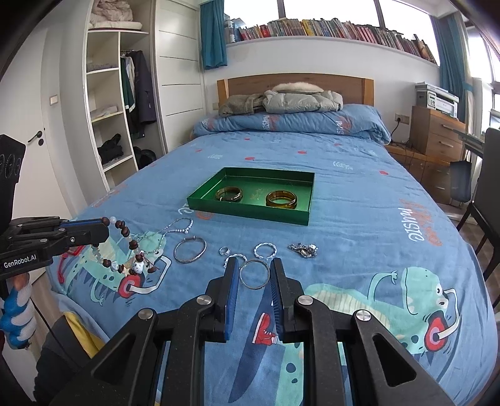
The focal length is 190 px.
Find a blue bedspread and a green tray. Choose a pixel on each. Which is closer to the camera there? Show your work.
Blue bedspread: at (391, 257), depth ~ 28.7 cm
Green tray: at (256, 184), depth ~ 57.4 cm
Compare the depths: 28.7 < 57.4
Answer: blue bedspread
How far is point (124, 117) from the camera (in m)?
1.088
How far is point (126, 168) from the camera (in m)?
1.347
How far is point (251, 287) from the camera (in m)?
0.280
